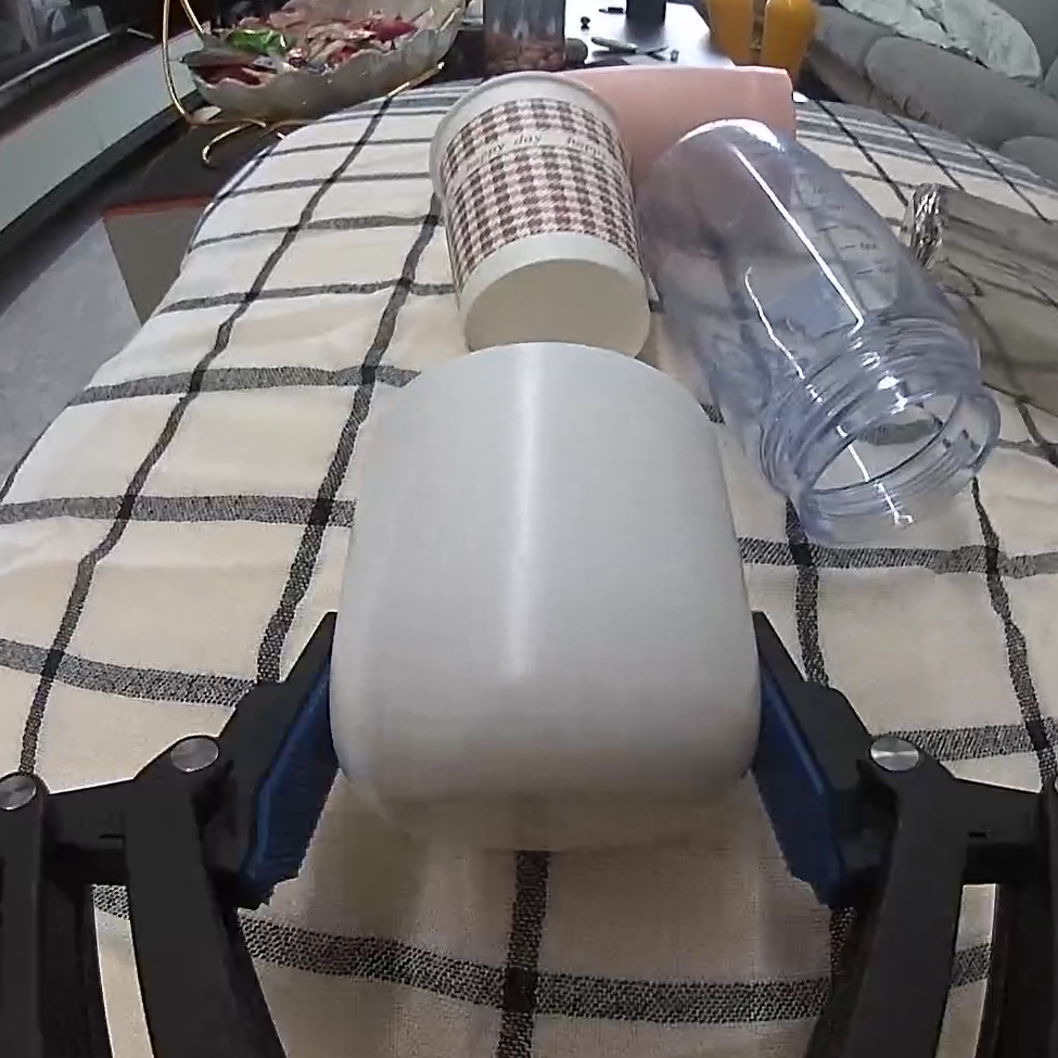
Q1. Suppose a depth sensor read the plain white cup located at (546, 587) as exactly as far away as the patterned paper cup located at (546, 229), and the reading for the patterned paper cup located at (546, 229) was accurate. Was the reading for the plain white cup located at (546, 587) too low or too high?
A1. too high

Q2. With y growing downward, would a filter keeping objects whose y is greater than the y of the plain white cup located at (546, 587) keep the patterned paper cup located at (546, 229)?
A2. no

